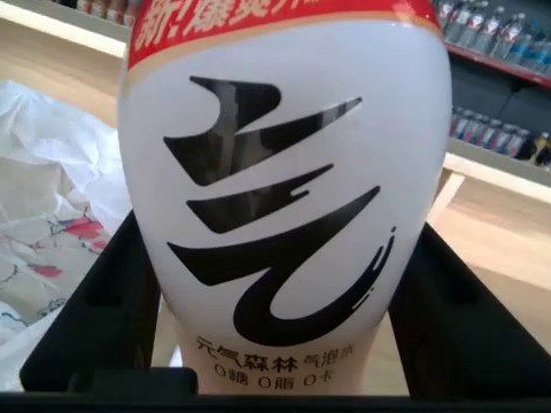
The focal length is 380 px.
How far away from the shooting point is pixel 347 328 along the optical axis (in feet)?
0.280

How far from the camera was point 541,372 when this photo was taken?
0.226 feet

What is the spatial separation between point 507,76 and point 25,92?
81.33 inches

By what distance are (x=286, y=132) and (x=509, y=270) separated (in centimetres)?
70.8

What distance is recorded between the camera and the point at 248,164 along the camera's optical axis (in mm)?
64

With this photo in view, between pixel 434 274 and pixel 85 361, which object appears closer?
pixel 85 361

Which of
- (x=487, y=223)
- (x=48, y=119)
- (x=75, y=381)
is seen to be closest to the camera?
(x=75, y=381)

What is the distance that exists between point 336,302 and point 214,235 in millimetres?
29

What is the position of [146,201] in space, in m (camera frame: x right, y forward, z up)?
(-0.026, 0.074, 0.001)

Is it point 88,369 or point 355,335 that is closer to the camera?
point 88,369

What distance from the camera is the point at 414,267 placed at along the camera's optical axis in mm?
93

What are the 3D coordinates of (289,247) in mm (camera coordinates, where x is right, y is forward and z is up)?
(2, 71, -8)

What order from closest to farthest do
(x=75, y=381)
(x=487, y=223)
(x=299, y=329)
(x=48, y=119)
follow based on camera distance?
(x=75, y=381) → (x=299, y=329) → (x=48, y=119) → (x=487, y=223)

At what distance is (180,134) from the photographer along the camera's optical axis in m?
0.064

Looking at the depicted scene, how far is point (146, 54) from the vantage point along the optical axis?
0.211 ft

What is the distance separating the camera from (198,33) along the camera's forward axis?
2.37 inches

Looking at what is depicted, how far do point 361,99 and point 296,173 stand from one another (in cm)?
1.6

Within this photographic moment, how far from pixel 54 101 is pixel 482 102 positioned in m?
2.007

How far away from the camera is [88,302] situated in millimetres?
76

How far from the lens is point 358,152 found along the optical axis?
0.065 metres

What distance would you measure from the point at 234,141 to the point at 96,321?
45mm

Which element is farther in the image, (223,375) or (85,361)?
(223,375)

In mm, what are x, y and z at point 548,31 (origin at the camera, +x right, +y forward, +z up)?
(1171, 1750, 759)
